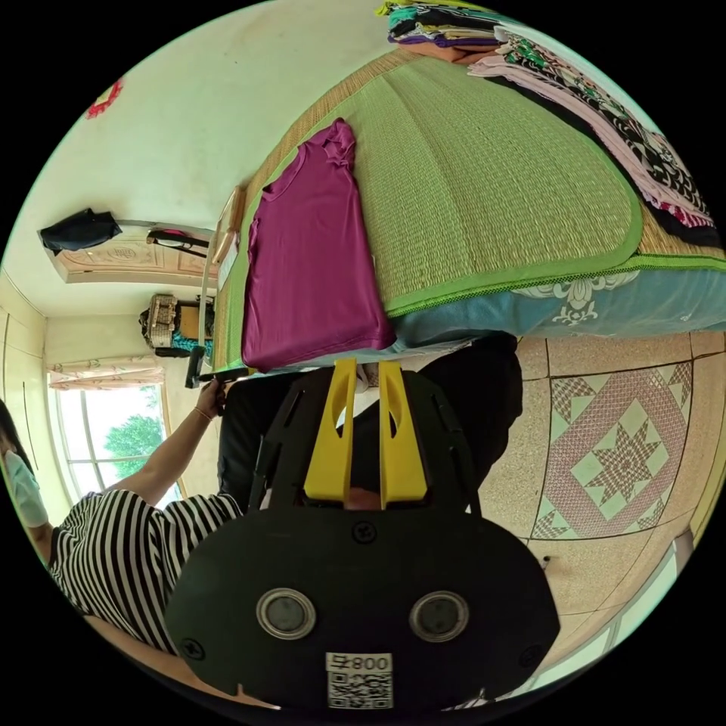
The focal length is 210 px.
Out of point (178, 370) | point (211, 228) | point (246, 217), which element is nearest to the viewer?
point (246, 217)

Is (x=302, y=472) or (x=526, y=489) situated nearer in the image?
(x=302, y=472)

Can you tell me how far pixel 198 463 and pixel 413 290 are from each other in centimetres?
360.4

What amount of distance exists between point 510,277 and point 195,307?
2944 millimetres

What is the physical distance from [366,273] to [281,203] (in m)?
0.513

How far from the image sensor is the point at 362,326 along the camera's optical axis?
0.956 feet

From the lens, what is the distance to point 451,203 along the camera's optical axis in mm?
194

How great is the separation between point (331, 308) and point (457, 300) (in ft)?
0.671

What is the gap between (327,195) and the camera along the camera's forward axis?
363mm

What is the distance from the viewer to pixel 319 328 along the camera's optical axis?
14.21 inches

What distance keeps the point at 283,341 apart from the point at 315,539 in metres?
0.461

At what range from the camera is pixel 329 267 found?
34.6 cm

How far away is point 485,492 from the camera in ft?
2.208

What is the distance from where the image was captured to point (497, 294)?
181mm

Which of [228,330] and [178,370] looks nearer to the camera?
[228,330]

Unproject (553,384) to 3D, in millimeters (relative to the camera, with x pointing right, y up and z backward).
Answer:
(618, -58, -533)

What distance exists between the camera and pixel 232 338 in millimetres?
772

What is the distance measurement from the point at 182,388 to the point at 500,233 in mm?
3480

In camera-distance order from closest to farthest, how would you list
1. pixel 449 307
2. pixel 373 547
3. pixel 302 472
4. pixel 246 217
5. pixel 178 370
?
pixel 373 547, pixel 302 472, pixel 449 307, pixel 246 217, pixel 178 370

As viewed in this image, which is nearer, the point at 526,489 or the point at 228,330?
the point at 526,489

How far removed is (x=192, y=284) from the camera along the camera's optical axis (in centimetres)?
170.5

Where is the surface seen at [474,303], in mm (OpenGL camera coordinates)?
(117, 68, -205)

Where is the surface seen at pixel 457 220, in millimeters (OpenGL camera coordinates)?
(103, 164, -191)
